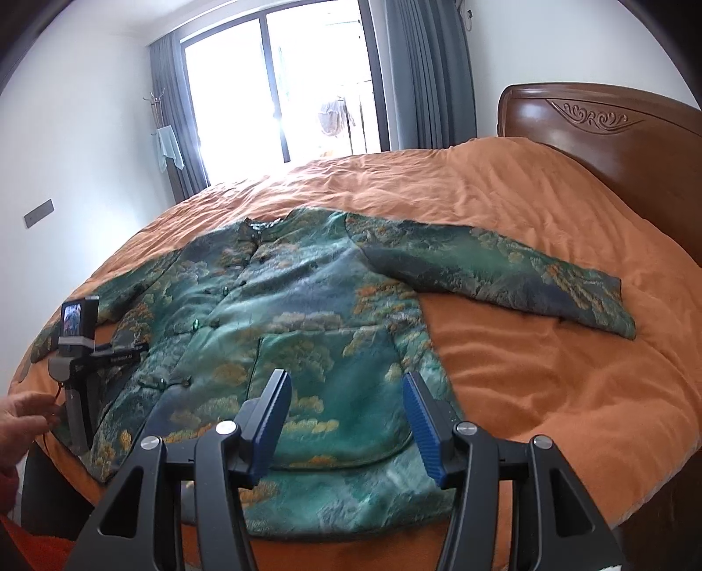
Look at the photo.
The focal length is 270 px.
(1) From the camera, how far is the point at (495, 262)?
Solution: 33.9 centimetres
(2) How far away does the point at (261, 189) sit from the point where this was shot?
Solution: 100.0 centimetres
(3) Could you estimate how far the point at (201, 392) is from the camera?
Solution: 21.9 centimetres
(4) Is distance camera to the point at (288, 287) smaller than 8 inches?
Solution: no
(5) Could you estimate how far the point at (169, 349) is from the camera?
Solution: 27.7 centimetres
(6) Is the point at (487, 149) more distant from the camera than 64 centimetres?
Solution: yes
